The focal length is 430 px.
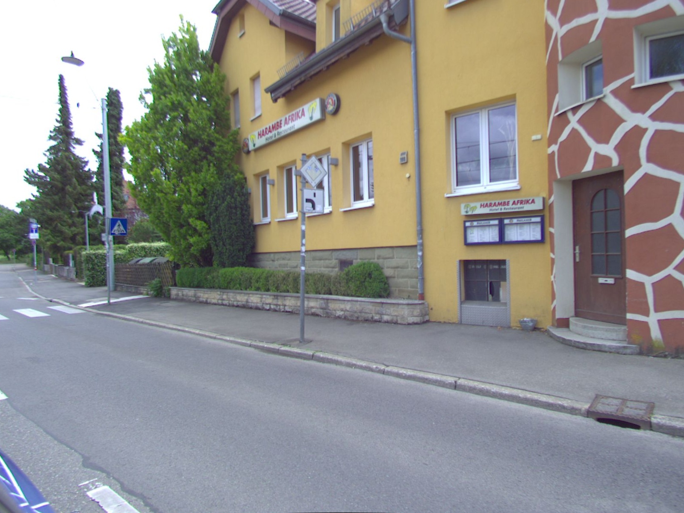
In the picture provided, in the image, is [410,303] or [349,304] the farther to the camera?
[349,304]

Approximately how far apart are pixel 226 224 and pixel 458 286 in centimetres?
795

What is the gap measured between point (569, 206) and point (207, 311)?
9277mm

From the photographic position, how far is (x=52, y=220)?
33.7 meters

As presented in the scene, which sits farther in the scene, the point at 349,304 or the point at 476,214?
the point at 349,304

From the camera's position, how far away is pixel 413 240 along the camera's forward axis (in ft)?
28.4

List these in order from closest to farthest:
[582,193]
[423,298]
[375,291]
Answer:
[582,193]
[423,298]
[375,291]

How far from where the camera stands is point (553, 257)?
708 centimetres

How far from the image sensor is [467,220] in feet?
25.8

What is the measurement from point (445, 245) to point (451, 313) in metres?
1.28

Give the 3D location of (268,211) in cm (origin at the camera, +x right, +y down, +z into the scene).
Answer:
(-237, -142, 1381)

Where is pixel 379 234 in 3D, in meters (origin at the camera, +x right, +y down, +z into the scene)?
(0.83, -0.47, 9.40)

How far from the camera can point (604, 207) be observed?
6.36 metres

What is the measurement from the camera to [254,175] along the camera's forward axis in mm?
14156

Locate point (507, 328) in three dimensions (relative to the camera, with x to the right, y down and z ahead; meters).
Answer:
(2.88, 1.22, 7.42)

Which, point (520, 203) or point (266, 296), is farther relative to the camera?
point (266, 296)

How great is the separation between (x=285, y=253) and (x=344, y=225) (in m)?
3.03

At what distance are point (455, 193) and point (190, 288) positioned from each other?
9.98 meters

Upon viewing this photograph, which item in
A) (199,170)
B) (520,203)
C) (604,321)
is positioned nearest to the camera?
(604,321)

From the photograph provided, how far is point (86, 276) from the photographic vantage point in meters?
27.8

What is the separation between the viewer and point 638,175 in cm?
552

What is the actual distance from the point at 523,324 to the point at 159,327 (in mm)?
7909

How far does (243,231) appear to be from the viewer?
13.6 metres
